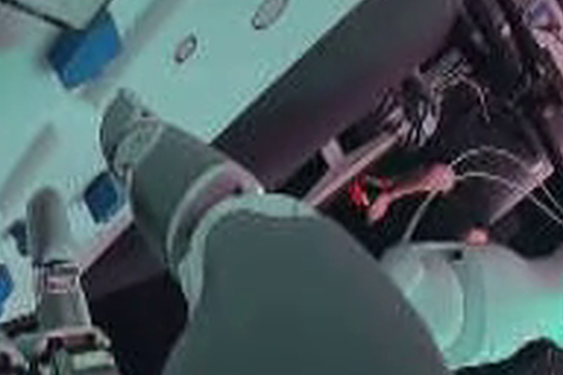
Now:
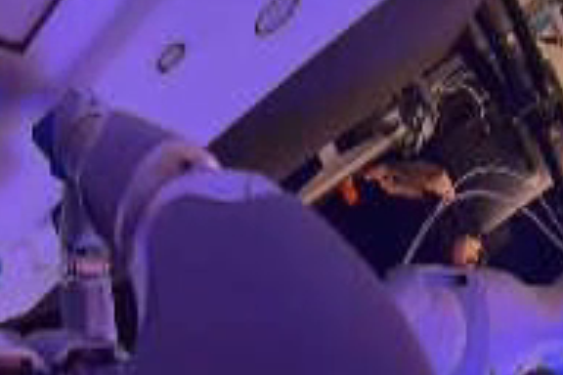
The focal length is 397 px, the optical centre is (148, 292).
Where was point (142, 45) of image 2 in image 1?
[164, 38]
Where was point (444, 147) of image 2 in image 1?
[448, 142]
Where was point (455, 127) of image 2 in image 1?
[458, 121]
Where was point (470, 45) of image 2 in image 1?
[466, 39]
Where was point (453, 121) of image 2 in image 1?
[455, 115]
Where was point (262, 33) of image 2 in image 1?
[259, 28]
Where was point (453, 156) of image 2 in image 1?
[457, 150]
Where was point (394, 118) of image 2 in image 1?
[397, 116]
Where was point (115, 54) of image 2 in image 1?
[145, 44]
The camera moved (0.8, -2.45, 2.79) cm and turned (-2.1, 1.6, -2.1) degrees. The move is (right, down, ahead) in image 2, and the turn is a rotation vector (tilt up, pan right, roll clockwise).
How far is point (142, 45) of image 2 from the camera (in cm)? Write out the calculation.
Match in image 1: (164, 38)
Lens distortion: too large to triangulate
Depth by eye ~ 11.6 cm
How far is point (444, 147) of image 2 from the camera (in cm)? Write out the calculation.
Match in image 1: (448, 142)
Lens distortion: too large to triangulate
Depth by eye ~ 122.9 cm
